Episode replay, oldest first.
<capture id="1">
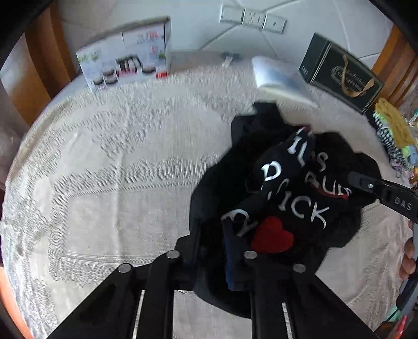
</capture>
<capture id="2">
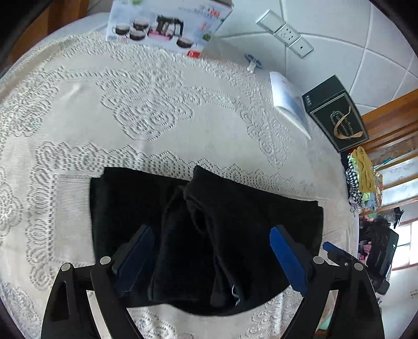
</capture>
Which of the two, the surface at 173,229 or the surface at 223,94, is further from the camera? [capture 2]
Of the pair the surface at 173,229 and the surface at 223,94, the one farther out is the surface at 223,94.
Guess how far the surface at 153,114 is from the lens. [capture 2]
In camera coordinates, the surface at 153,114 has a depth of 18.6 cm.
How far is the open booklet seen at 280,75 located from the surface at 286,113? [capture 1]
The estimated distance from the surface at 286,113 to the open booklet seen at 280,75 is 14.1 cm.
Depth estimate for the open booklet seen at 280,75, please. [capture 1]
Seen from the camera, the open booklet seen at 280,75 lies at a depth of 30.9 cm.
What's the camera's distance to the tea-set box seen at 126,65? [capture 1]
The camera sees the tea-set box seen at 126,65 at a depth of 24.2 cm.
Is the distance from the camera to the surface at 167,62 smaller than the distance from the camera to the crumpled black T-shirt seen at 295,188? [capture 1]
no
